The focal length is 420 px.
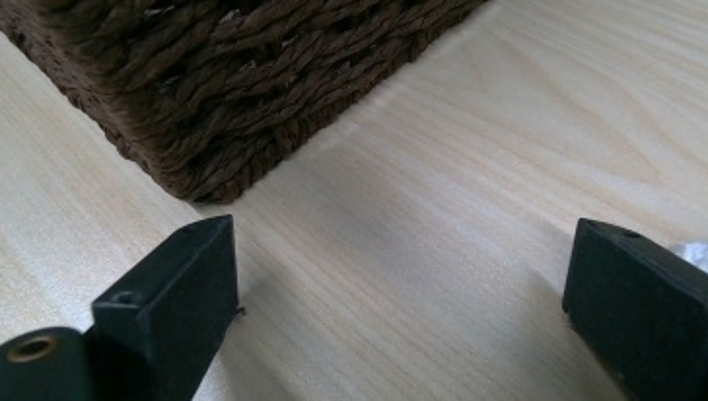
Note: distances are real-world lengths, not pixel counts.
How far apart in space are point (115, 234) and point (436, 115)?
97 millimetres

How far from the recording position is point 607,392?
9.1 centimetres

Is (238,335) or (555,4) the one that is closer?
(238,335)

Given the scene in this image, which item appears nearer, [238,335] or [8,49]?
[238,335]

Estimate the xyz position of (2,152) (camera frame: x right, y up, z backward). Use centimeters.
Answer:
(-10.3, 1.4, -12.5)

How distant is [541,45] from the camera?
0.147 meters

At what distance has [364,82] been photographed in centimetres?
13.1

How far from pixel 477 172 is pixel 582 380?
0.190 ft

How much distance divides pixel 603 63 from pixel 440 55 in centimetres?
5.6

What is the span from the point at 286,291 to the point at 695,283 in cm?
8.0

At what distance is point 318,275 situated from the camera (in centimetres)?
10.5

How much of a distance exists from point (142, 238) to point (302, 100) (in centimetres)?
5.6

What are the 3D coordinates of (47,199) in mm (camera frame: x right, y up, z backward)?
(-84, 0, -117)

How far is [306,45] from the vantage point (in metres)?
0.105

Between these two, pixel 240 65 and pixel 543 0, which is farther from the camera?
pixel 543 0

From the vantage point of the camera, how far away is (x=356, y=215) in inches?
4.48

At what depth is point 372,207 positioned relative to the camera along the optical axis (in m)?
0.115

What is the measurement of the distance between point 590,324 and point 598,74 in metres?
0.095

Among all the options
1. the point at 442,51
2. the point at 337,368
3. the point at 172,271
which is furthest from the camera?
the point at 442,51

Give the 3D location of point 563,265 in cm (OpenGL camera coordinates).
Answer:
(5.3, -1.7, -10.6)

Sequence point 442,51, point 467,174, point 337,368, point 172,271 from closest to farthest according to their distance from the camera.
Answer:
point 172,271 < point 337,368 < point 467,174 < point 442,51

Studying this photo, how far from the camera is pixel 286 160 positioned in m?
0.123

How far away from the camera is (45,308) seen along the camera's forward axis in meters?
0.101
